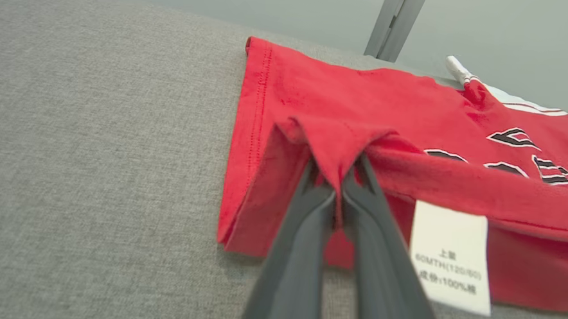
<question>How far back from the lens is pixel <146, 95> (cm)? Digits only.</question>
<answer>22.0</answer>
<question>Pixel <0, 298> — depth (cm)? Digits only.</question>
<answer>13.2</answer>
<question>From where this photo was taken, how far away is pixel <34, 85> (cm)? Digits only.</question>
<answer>21.0</answer>
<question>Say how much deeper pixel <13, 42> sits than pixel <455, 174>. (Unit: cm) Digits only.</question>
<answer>13.1</answer>
